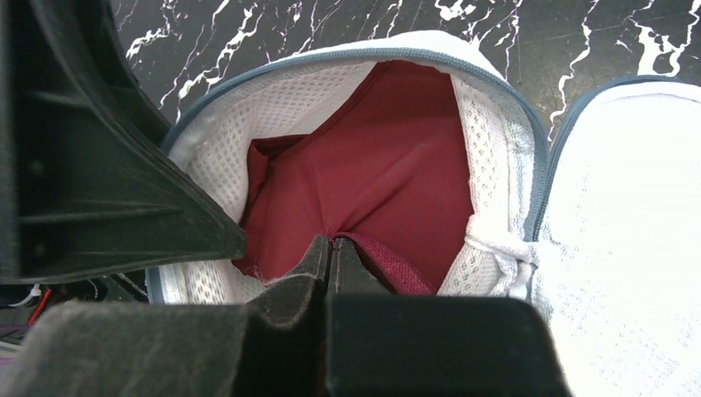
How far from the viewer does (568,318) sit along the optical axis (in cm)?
19.5

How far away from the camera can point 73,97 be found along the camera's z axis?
4.30 inches

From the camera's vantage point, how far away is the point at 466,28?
255 millimetres

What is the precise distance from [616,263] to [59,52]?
262 mm

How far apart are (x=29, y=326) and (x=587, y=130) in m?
0.513

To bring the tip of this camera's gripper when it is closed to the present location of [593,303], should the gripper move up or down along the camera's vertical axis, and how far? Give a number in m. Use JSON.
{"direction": "down", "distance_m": 0.038}

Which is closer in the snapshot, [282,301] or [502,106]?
[282,301]

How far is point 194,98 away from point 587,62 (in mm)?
323

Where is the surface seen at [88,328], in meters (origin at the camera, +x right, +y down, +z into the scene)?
(-0.023, 0.011, 0.032)

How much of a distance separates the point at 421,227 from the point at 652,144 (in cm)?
14.5

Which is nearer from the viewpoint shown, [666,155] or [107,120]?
[107,120]

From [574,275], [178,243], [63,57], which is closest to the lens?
[63,57]

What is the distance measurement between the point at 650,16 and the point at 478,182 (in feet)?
0.543

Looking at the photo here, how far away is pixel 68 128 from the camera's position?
0.114m

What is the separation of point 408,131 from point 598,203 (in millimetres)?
123

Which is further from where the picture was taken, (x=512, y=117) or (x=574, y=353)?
(x=574, y=353)

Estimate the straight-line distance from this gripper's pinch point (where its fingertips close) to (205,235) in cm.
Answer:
5.3

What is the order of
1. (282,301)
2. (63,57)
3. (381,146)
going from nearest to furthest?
(282,301)
(63,57)
(381,146)

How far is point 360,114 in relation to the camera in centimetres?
17.8

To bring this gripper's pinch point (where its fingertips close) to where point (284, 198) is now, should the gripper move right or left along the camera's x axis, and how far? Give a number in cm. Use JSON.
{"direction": "left", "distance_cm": 2.7}

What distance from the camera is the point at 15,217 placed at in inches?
4.24

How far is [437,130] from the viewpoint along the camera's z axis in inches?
6.87

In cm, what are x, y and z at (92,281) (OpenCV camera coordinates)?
(-25.2, 7.7, 34.4)

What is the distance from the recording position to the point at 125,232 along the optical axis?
0.135 meters

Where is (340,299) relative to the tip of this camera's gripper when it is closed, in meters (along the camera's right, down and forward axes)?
(0.007, -0.008, -0.115)

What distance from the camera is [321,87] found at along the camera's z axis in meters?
0.164

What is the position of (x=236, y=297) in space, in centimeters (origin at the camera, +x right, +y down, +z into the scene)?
(-5.8, 4.8, 17.9)
